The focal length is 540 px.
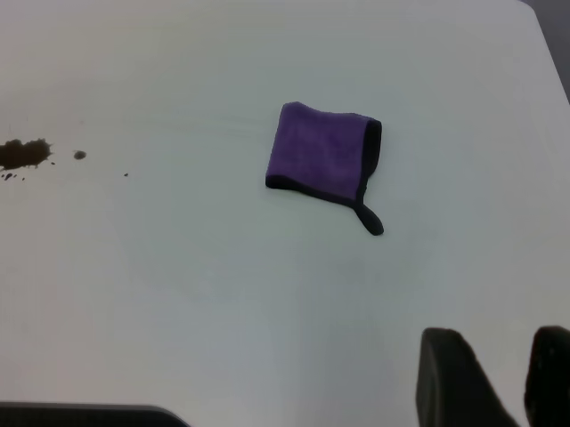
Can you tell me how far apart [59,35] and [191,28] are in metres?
0.172

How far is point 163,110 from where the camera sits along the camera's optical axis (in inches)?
25.37

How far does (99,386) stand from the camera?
473 mm

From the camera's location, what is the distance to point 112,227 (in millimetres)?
558

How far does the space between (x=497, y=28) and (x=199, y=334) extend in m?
0.567

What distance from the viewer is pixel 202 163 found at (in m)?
0.603

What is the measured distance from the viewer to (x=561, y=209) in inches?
22.72

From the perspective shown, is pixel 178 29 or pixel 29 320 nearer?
pixel 29 320

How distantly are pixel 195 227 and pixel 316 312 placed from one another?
0.503ft

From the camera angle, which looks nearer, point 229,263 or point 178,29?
point 229,263

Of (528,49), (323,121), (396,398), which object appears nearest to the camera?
(396,398)

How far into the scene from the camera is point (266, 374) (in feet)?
1.573

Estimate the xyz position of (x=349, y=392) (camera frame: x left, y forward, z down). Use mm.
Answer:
(-60, 472, 152)

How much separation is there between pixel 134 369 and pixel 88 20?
48.6 centimetres

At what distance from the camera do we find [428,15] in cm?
74.8

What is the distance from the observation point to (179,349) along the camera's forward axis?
1.611 feet

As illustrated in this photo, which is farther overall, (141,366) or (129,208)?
(129,208)

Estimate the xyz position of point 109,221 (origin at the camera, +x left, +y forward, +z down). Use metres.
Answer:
(0.176, 0.562, 0.003)

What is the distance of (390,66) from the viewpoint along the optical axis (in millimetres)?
691

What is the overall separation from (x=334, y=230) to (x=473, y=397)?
1.527ft

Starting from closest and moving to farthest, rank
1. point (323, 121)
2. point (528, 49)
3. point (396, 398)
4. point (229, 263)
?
point (396, 398)
point (229, 263)
point (323, 121)
point (528, 49)

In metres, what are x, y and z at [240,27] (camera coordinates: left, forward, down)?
(0.052, 0.729, -0.256)

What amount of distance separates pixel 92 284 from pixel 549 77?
23.32 inches
